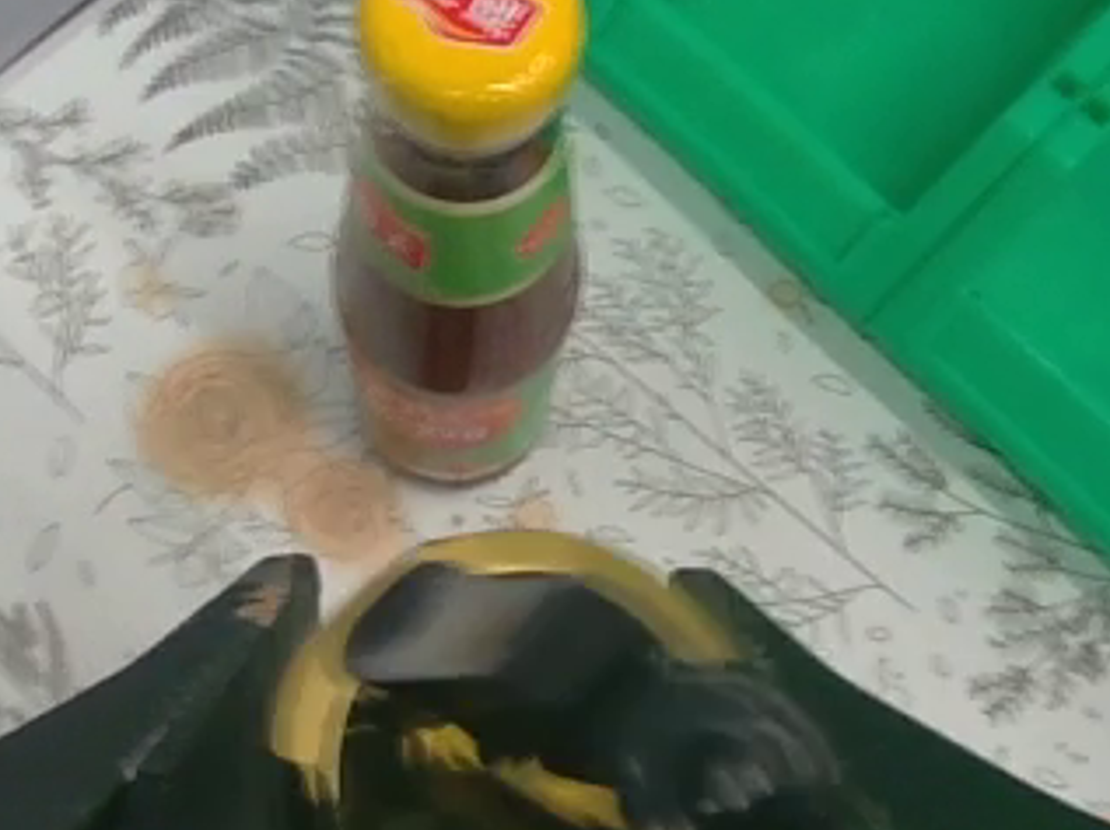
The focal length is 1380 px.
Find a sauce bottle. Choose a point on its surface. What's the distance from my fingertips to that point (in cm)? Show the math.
Where the fingertips would meet: at (488, 599), depth ≈ 14.9 cm
Sauce bottle: at (453, 253), depth ≈ 23.5 cm
Ahead = object depth − fingertip depth = 23.5 − 14.9 = 8.6 cm
Right of the fingertips ≈ -0.7 cm
Down from the fingertips ≈ -4.9 cm
Distance = √(ahead² + right² + down²) = √(8.6² + (-0.7)² + (-4.9)²) = 9.9 cm
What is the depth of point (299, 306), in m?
0.38
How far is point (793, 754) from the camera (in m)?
0.09
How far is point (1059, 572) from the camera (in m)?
0.37
